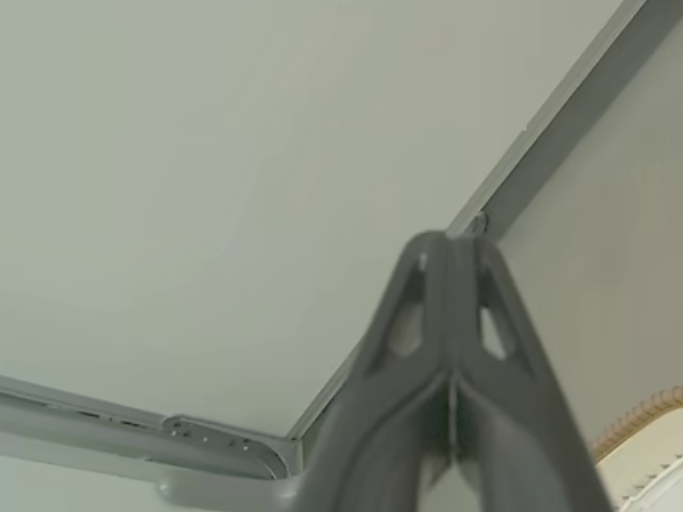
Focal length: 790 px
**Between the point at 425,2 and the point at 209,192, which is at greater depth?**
the point at 209,192

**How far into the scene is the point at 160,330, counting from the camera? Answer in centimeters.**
94.0cm

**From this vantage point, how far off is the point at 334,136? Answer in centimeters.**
78.5cm

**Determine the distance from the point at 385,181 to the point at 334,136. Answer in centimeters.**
7.9cm

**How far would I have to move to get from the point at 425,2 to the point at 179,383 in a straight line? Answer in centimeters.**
55.7cm

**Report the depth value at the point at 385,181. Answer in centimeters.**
82.6cm

